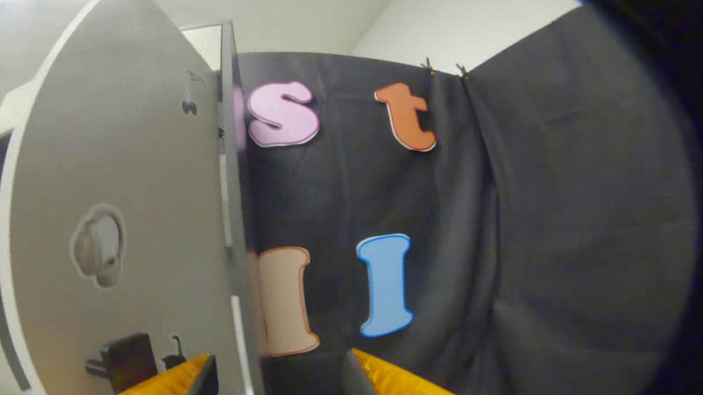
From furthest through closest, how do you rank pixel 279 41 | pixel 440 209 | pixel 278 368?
pixel 279 41
pixel 440 209
pixel 278 368

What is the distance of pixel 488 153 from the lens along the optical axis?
2.991 feet

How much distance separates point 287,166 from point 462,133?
1.981 ft

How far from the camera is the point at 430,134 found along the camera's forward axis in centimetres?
86.4

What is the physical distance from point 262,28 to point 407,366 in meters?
2.357

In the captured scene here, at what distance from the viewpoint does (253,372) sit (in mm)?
246

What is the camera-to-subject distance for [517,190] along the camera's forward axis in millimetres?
811

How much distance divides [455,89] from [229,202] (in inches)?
39.04

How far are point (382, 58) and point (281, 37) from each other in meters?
0.804

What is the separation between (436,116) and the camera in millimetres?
897

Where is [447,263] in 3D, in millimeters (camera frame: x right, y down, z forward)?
(295, 207, 792)

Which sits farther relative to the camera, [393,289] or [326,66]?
[326,66]

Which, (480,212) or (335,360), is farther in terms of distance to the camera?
(480,212)

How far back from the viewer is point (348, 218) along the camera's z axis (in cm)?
72.7

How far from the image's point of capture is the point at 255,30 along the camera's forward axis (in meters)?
1.690

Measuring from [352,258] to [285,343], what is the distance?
0.302 metres

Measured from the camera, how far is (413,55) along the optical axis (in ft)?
4.639

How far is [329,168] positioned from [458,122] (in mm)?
521

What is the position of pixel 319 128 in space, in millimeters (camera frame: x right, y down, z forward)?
(-78, -214, 753)

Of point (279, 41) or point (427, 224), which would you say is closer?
point (427, 224)

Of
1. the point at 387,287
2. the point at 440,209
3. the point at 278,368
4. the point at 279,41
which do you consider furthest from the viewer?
the point at 279,41

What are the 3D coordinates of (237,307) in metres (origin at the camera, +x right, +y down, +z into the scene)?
(-0.120, 0.135, 0.266)

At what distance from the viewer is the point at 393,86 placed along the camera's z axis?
0.881 metres
